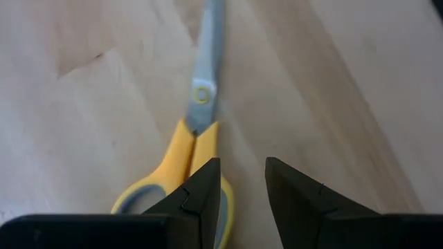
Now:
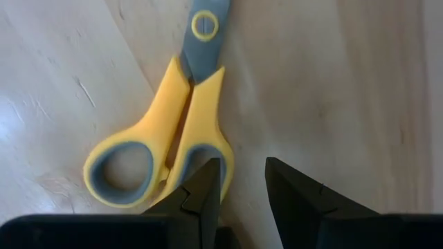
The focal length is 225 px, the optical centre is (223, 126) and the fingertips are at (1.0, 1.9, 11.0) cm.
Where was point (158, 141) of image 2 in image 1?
[171, 182]
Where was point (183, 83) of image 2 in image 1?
[189, 135]
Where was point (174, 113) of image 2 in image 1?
[183, 159]
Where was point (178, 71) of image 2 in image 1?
[185, 127]
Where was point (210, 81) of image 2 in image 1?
[208, 131]
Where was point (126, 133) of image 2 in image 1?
[145, 179]
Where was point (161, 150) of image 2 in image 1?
[173, 188]
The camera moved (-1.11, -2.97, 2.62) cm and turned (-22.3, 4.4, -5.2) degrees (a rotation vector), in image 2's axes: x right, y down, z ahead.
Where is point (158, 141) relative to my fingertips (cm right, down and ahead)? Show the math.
In image 1: (171, 182)
Lens distortion: small
With the camera's turn undone = (171, 182) rotated by (22.3, -4.4, 5.2) degrees = (152, 88)
Disparity in y = 88 - 141 = -53 px
Pixels from centre = 88 - 126 = -38 px
Depth = (focal length * move down - pixels from centre * move ahead) / disparity = (225 * (-2.97) - (-38) * 2.62) / (-53) = (-668.25 - (-99.56)) / (-53) = -568.69 / (-53) = 10.7 cm
Right of the camera = (x - centre x) * depth / focal length = (158 - 223) * 10.7 / 225 = -3.1 cm
Down from the camera = (y - centre y) * depth / focal length = (141 - 126) * 10.7 / 225 = 0.7 cm
From the fingertips = (right, down, depth) - fingertips = (-3.1, 0.7, 10.7) - (1.0, 1.9, 11.0) = (-4.1, -1.2, -0.3) cm
Would the fingertips close on that exact spot? maybe
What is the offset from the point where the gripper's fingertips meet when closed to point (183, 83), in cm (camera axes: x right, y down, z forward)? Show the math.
In image 1: (189, 135)
Lens distortion: small
With the camera's turn undone = (189, 135) rotated by (22.3, -4.4, 5.2) degrees = (171, 39)
Disparity in y = 39 - 83 = -44 px
Pixels from centre = 39 - 126 = -87 px
Depth = (focal length * move down - pixels from centre * move ahead) / disparity = (225 * (-2.97) - (-87) * 2.62) / (-44) = (-668.25 - (-227.94)) / (-44) = -440.31 / (-44) = 10.0 cm
Right of the camera = (x - centre x) * depth / focal length = (183 - 223) * 10.0 / 225 = -1.8 cm
Down from the camera = (y - centre y) * depth / focal length = (83 - 126) * 10.0 / 225 = -1.9 cm
From the fingertips = (right, down, depth) - fingertips = (-1.8, -1.9, 10.0) - (1.0, 1.9, 11.0) = (-2.8, -3.8, -1.0) cm
Would the fingertips close on that exact spot? no
